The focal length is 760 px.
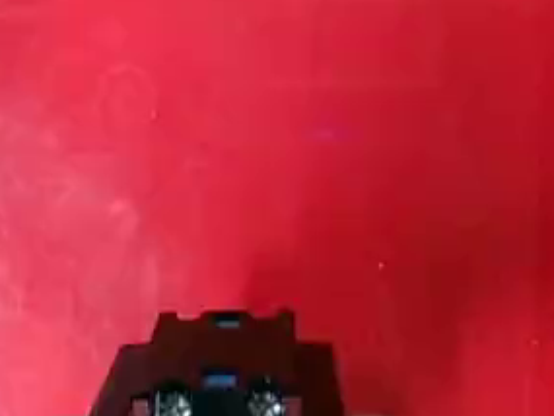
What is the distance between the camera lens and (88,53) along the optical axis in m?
0.184

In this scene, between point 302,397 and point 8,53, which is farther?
point 8,53

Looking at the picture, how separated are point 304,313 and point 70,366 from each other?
0.061m

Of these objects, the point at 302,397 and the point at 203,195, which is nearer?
the point at 302,397

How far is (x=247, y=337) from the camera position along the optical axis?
0.483 ft

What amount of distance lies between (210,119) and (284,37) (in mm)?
27

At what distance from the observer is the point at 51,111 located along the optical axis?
0.613ft

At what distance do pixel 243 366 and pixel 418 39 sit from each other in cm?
8.8

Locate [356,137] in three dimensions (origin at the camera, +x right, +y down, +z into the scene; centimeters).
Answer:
(1.9, -1.7, 18.0)

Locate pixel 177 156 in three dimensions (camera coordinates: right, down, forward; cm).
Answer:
(-2.4, -1.3, 18.5)

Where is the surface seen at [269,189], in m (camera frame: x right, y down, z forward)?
(-0.002, -0.005, 0.184)

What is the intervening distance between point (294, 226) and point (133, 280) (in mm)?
43

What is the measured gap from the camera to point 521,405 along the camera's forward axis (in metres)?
0.184

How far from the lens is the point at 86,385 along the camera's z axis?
0.195 m

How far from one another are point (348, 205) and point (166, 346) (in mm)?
59

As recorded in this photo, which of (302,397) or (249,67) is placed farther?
(249,67)

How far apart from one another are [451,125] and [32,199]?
10.5 centimetres

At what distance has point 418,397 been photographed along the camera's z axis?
187 millimetres

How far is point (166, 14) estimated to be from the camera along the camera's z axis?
7.12 inches

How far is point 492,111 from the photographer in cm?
17.6

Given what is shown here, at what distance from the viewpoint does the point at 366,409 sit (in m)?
0.188
